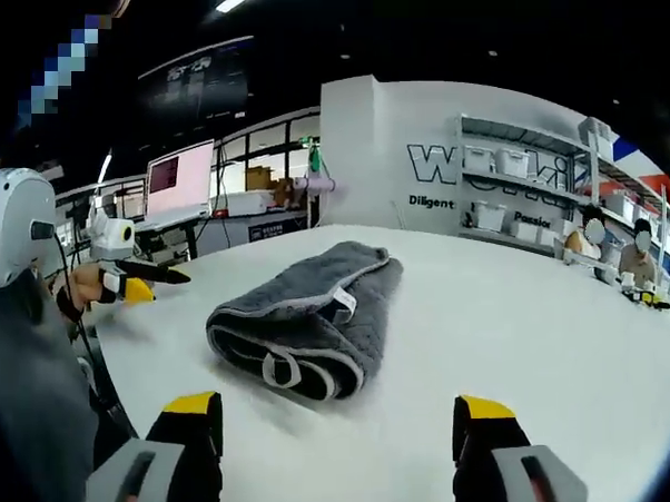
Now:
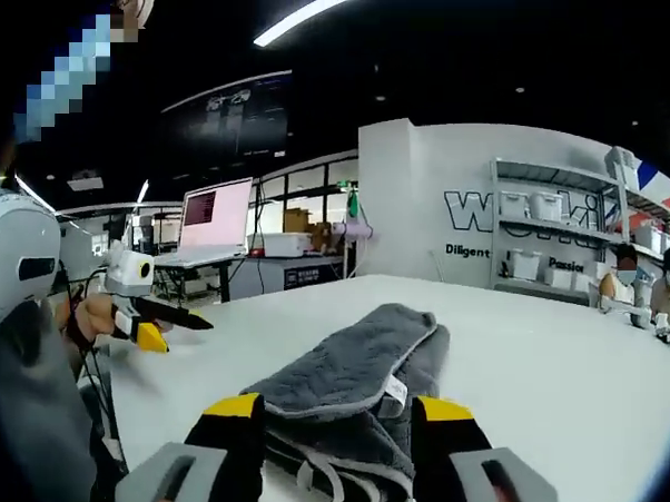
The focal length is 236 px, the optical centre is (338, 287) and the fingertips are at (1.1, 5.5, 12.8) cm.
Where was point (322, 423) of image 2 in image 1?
[280, 321]
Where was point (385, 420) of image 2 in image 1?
[338, 325]
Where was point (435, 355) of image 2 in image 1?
[386, 281]
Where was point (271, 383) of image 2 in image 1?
[238, 300]
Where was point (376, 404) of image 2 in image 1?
[326, 306]
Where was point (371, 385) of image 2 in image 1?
[321, 293]
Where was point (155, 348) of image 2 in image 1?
[143, 299]
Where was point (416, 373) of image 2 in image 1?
[366, 290]
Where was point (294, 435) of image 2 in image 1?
[258, 334]
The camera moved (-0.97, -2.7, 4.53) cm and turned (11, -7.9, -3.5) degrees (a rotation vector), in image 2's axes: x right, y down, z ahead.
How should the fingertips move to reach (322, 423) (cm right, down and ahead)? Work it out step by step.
Match in image 1: (280, 321)
Lens distortion: too large to triangulate
Depth ≈ 14.1 cm
Right of the camera ≈ -1.1 cm
Down from the camera ≈ 9.2 cm
From the fingertips = (right, down, depth) − fingertips = (-1.1, 9.2, 14.1) − (1.1, 5.5, 12.8) = (-2.2, 3.7, 1.3) cm
Between the fingers? no
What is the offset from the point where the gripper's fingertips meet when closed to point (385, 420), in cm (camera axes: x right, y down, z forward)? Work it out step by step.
Match in image 1: (338, 325)
Lens distortion: too large to triangulate
Depth ≈ 16.4 cm
Right of the camera ≈ 3.7 cm
Down from the camera ≈ 10.6 cm
From the fingertips = (right, down, depth) − fingertips = (3.7, 10.6, 16.4) − (1.1, 5.5, 12.8) = (2.6, 5.1, 3.6) cm
Between the fingers? no
